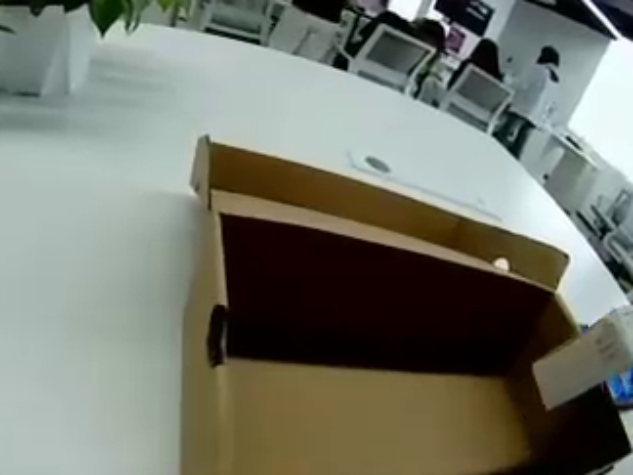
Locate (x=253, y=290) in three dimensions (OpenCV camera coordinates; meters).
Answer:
(-0.036, 0.030, 0.235)

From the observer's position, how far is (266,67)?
0.821 metres

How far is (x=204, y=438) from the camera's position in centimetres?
13.1

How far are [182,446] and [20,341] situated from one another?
117 mm

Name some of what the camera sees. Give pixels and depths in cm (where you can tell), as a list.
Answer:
- brown cardboard shoe box (370,413): 24.9 cm
- pack (594,354)

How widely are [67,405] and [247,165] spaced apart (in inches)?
9.52

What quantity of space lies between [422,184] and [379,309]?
1.248 ft

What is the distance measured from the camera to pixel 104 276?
0.253 m

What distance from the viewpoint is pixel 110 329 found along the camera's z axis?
225 mm

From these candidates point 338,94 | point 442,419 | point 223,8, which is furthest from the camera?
point 223,8

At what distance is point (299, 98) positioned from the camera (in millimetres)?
712

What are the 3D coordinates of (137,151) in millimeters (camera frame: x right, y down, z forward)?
(-178, -93, 390)

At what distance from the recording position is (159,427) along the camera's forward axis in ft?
0.627

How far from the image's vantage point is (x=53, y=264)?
0.242m

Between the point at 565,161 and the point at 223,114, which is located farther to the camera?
the point at 565,161

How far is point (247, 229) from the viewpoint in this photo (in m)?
0.212

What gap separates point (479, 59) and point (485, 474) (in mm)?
3385

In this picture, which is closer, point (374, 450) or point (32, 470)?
point (32, 470)
